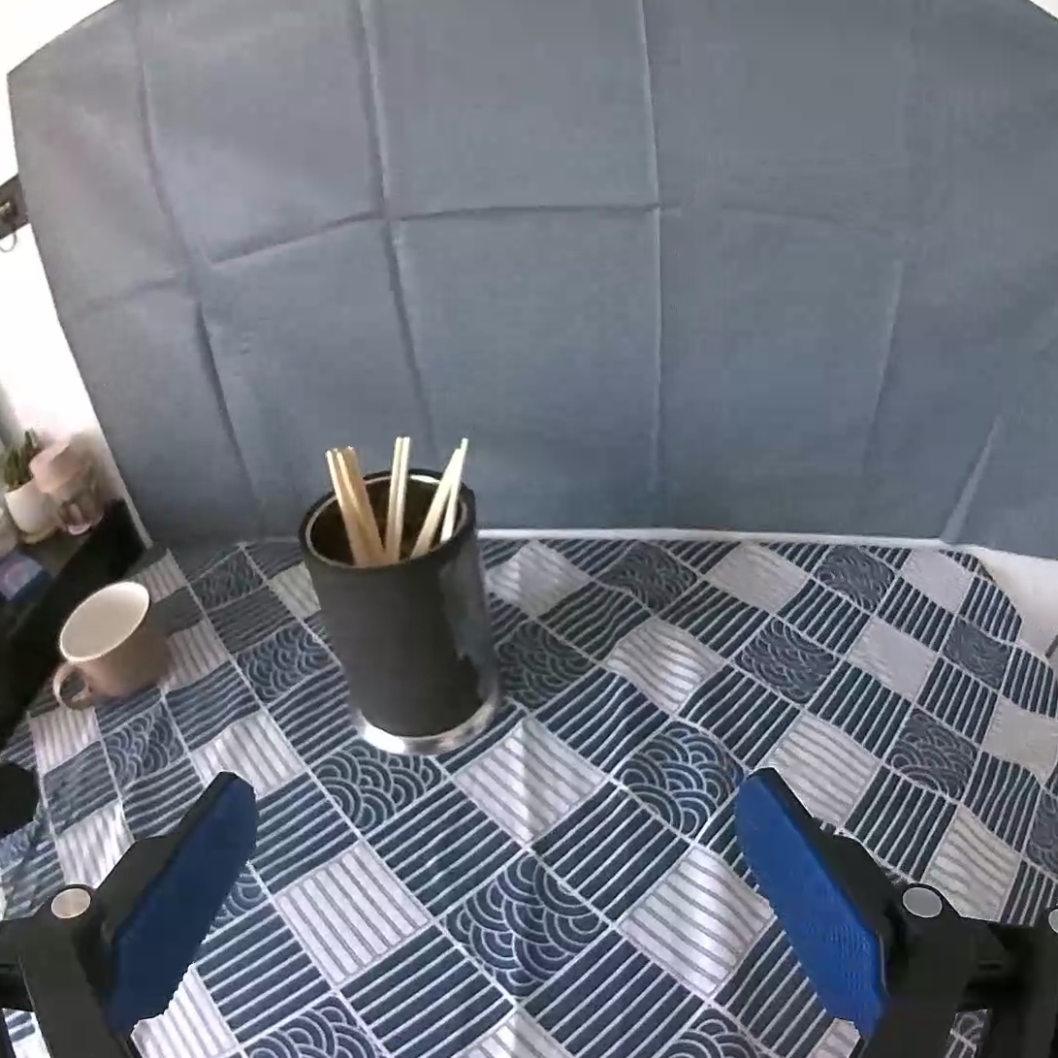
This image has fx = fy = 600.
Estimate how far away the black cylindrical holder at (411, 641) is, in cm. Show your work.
Actual size ≈ 10.1 cm
Edges: (330, 640), (484, 594)
Size in the image = sqrt((484 - 330)^2 + (640 - 594)^2) = 161 px
Distance from the camera = focal length * actual size / size in the image = 600 * 10.1 / 161 = 37.6 cm
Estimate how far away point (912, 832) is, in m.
0.31
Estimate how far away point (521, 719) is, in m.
0.43
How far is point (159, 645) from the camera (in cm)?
47.8
